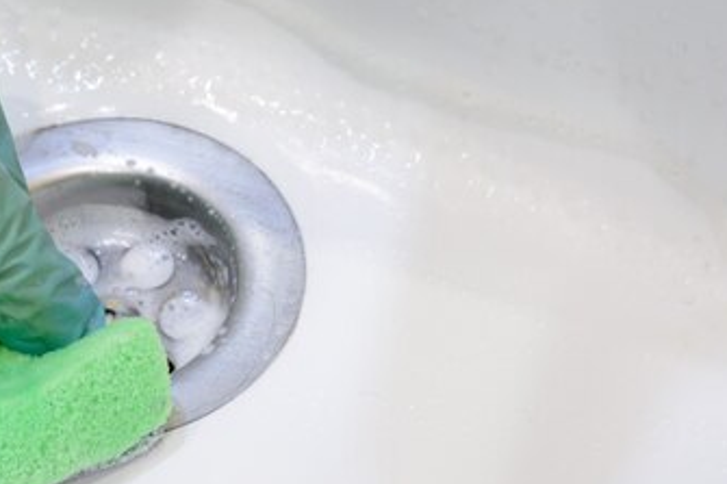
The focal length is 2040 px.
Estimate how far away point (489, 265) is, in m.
0.38
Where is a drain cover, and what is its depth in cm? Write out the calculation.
Pixel: (174, 244)
Opposite edges: (68, 124), (274, 357)
Span in the image = √((274 - 68)² + (357 - 124)²) = 311 px
Physical span ≈ 6.1 cm
Depth = focal length × physical span / span in the image = 2040 × 6.1 / 311 = 40.0 cm
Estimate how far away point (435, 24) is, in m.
0.39
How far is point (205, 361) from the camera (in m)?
0.38
